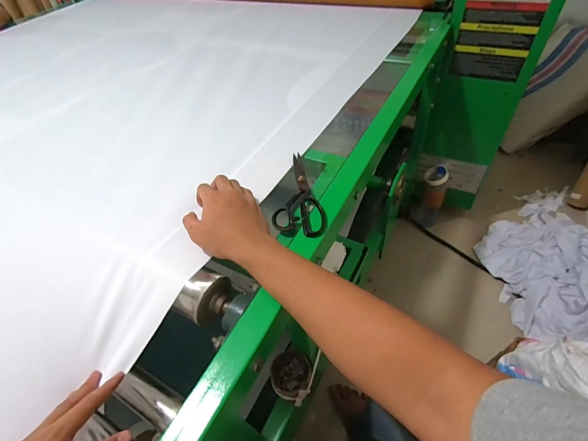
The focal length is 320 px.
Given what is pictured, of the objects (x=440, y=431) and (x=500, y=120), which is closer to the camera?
(x=440, y=431)

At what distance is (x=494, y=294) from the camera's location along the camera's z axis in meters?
1.235

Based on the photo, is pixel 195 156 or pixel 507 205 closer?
pixel 195 156

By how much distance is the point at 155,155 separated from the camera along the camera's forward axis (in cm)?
63.8

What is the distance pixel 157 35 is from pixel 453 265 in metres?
1.463

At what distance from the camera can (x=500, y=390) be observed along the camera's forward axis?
25.7 cm

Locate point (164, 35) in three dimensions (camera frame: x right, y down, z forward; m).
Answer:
(-0.476, -0.676, 1.167)

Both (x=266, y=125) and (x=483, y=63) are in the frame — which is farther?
(x=483, y=63)

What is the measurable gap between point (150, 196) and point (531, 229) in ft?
5.141

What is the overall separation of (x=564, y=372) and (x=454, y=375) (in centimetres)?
40.0

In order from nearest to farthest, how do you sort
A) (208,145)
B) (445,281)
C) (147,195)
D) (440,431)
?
1. (440,431)
2. (147,195)
3. (208,145)
4. (445,281)

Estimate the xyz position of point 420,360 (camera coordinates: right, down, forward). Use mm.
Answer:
(118, 130, 297)

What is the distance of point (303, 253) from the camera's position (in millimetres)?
456

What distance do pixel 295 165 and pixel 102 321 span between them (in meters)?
0.387

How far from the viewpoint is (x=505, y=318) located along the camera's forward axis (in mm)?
1183

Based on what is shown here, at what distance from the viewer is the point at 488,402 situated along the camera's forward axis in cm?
25.3

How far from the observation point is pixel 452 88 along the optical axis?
110.3cm

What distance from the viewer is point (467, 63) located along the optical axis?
3.373 ft

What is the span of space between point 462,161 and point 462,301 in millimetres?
560

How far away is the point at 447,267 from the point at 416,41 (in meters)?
0.870

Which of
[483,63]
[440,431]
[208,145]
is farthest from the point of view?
[483,63]

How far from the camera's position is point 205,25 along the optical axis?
113.4 cm

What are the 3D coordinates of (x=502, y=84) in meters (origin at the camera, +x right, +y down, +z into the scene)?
(0.681, -0.444, 1.040)
